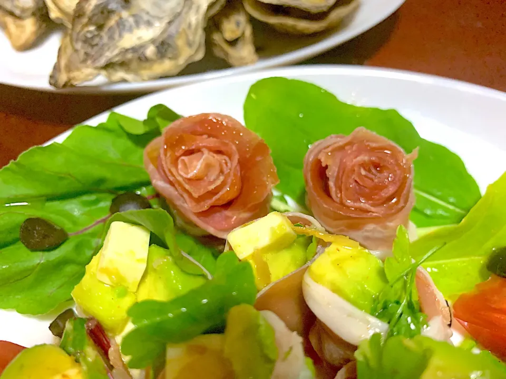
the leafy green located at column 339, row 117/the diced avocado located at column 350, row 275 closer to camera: the diced avocado
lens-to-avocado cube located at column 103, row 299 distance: 18.0cm
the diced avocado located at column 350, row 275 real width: 1.9cm
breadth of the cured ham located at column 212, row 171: 4.2cm
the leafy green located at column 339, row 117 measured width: 4.0cm
